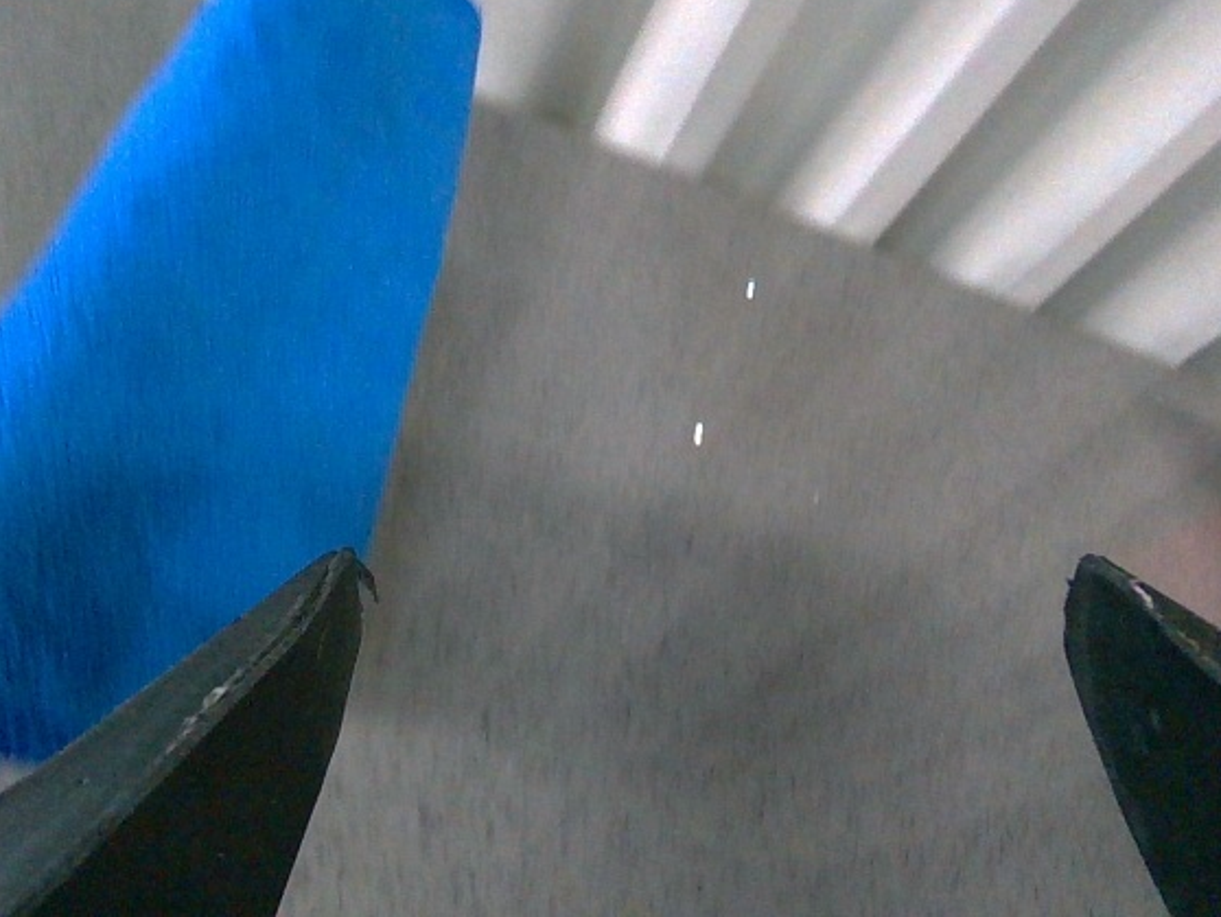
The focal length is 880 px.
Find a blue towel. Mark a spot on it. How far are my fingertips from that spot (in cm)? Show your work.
Where the fingertips would meet: pixel (703, 589), depth ≈ 10.2 cm
Blue towel: pixel (163, 430), depth ≈ 21.0 cm
Ahead = object depth - fingertip depth = 21.0 - 10.2 = 10.8 cm
Right of the fingertips ≈ -12.1 cm
Down from the fingertips ≈ -1.5 cm
Total distance = sqrt(ahead^2 + right^2 + down^2) = sqrt(10.8^2 + (-12.1)^2 + (-1.5)^2) = 16.3 cm
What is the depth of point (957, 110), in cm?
58.0
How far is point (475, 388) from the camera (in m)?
0.43
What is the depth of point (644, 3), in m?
0.55
